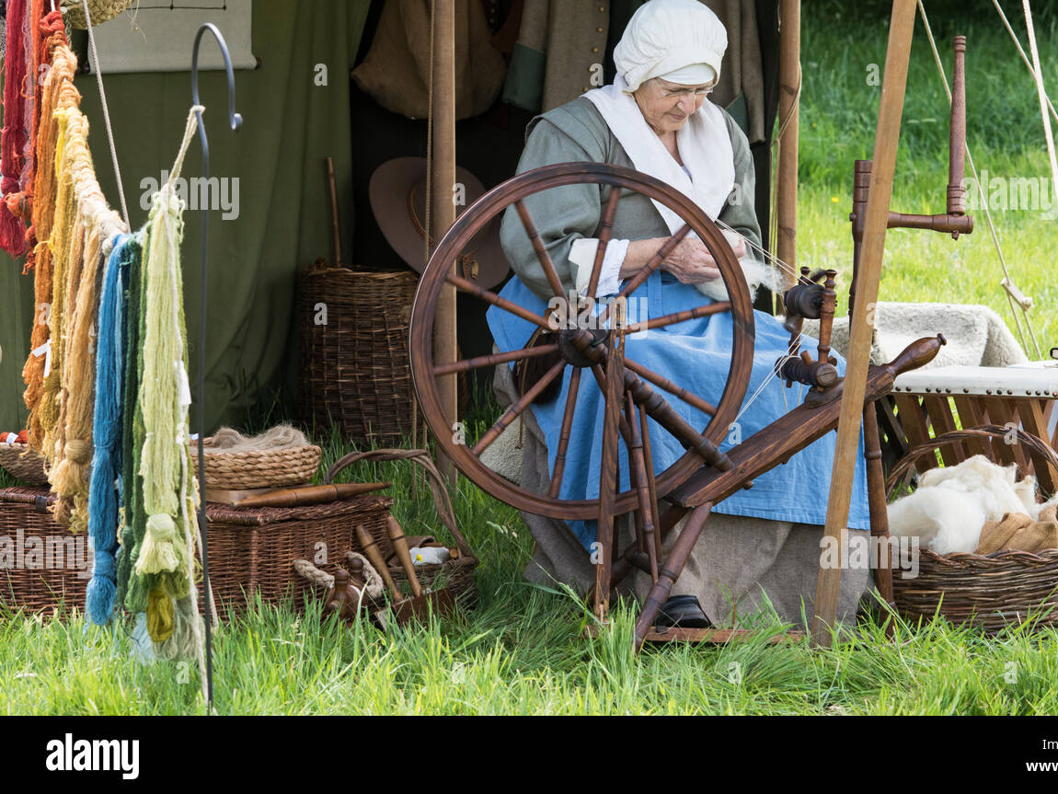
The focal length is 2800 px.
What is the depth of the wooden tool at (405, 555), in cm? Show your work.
Edge pixels: (389, 514), (419, 597)
Actual size parallel to the image plane ≈ 19.9 cm
Size in pixels = sqrt((419 - 389)^2 + (597 - 514)^2) = 88 px
Distance from the camera = focal length * actual size / size in pixels = 2800 * 19.9 / 88 = 633.2 cm
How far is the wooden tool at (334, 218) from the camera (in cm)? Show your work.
Edge pixels: (329, 156), (338, 266)
Actual size parallel to the image plane ≈ 39.1 cm
Size in pixels = sqrt((338 - 329)^2 + (266 - 156)^2) = 110 px
Distance from the camera = focal length * actual size / size in pixels = 2800 * 39.1 / 110 = 995.3 cm
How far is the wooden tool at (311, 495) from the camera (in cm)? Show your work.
Edge pixels: (232, 504), (390, 485)
Actual size parallel to the image plane ≈ 35.3 cm
Size in pixels = sqrt((390 - 232)^2 + (504 - 485)^2) = 159 px
Distance from the camera = focal length * actual size / size in pixels = 2800 * 35.3 / 159 = 621.6 cm
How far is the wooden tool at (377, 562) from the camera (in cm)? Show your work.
Edge pixels: (357, 525), (401, 600)
Actual size parallel to the image plane ≈ 19.7 cm
Size in pixels = sqrt((401 - 357)^2 + (600 - 525)^2) = 87 px
Distance from the camera = focal length * actual size / size in pixels = 2800 * 19.7 / 87 = 634.0 cm
